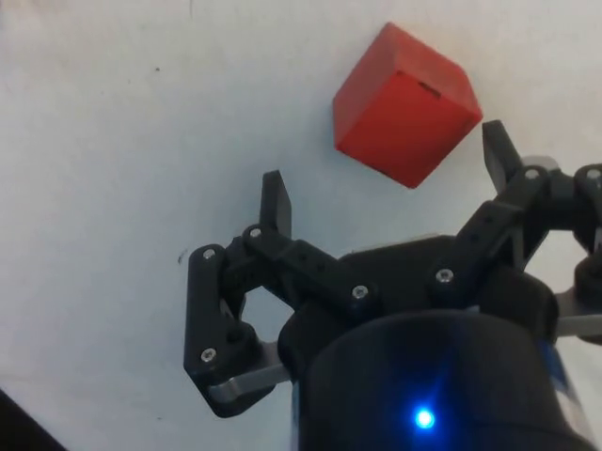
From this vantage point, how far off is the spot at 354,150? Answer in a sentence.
The spot at 354,150 sits about 270 millimeters away.

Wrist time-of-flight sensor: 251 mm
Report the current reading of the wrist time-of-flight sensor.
251 mm

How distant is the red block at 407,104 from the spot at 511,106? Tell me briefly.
Estimated: 86 millimeters.

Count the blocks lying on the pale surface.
There is one block on the surface.

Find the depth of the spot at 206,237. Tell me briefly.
Roughly 379 millimeters.

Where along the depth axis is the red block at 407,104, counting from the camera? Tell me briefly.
Roughly 252 millimeters from the viewpoint.

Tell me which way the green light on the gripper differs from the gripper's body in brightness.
The light is blue, and it's brighter.

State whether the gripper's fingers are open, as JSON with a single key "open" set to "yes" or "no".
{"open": "yes"}

